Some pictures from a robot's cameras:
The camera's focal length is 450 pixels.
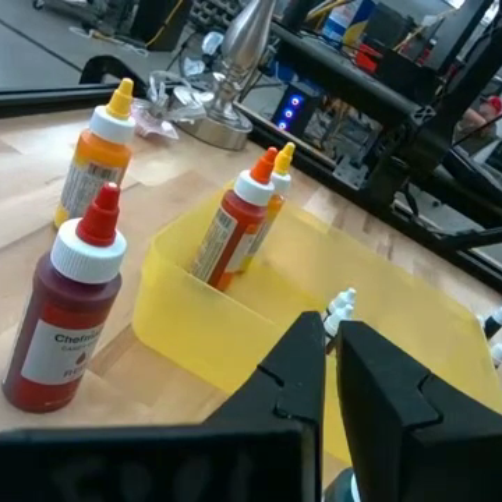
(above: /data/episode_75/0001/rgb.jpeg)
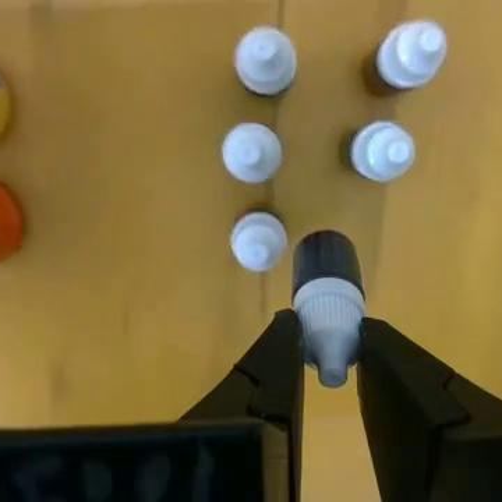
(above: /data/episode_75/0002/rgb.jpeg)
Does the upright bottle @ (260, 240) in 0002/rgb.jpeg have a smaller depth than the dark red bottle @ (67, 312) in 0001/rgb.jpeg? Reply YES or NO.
YES
